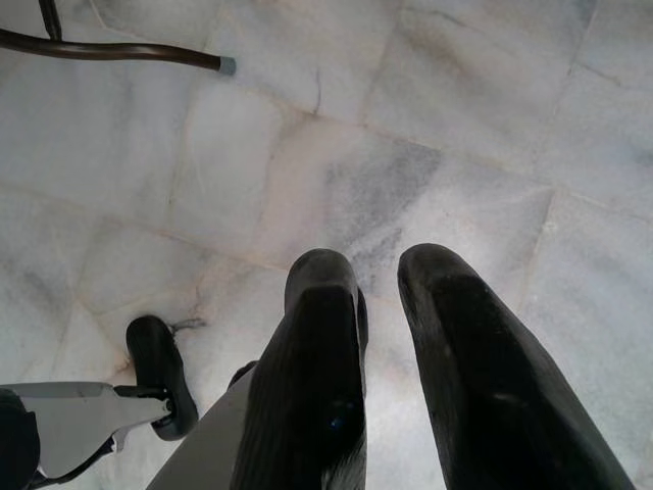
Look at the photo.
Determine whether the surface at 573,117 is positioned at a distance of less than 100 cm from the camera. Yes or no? Yes.
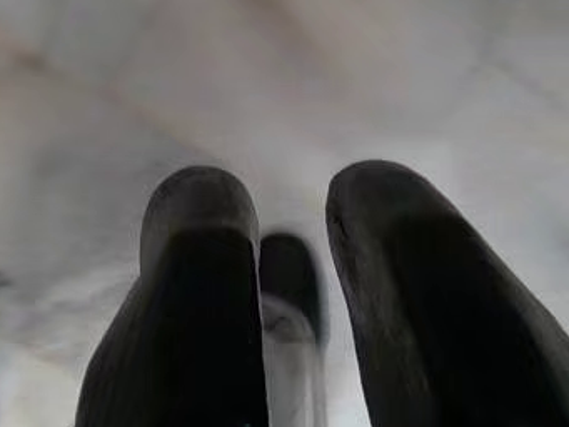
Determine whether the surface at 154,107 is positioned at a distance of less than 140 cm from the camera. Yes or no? Yes.
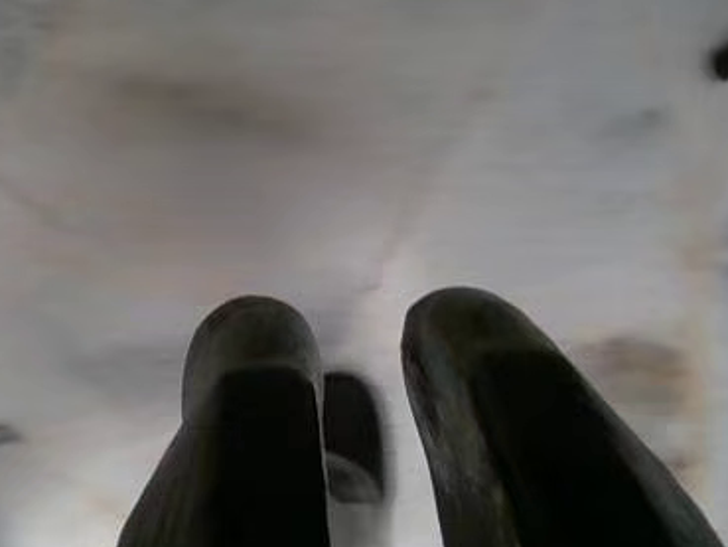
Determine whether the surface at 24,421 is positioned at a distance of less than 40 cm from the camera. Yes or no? No.
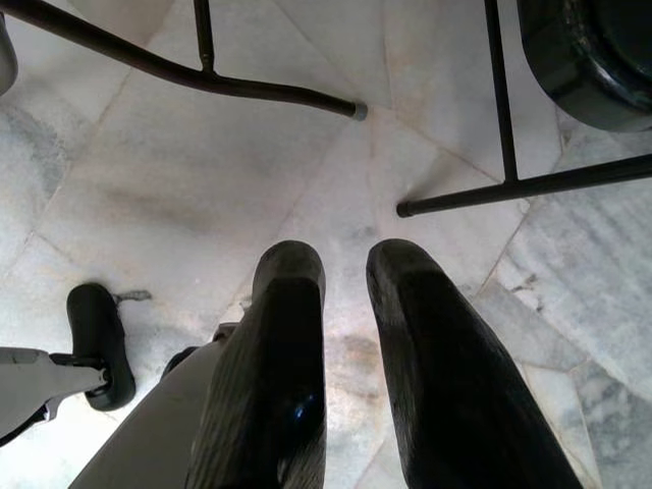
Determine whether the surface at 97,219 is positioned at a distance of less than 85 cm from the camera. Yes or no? Yes.
